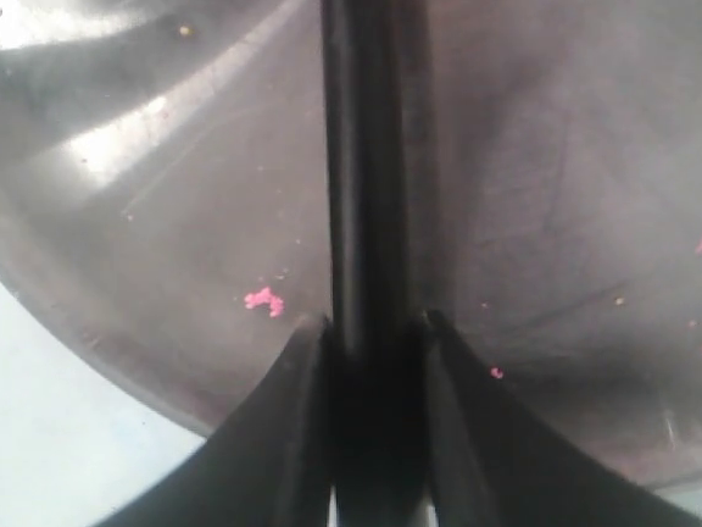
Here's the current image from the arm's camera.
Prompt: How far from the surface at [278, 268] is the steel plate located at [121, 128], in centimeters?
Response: 4.6 cm

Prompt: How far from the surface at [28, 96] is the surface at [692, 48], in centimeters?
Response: 13.5 cm

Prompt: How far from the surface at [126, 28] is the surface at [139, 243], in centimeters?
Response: 4.6 cm

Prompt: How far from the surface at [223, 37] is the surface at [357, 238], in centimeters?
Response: 5.1 cm

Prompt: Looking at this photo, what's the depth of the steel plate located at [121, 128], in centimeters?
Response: 13.0 cm

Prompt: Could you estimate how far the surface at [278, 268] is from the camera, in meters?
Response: 0.129 m

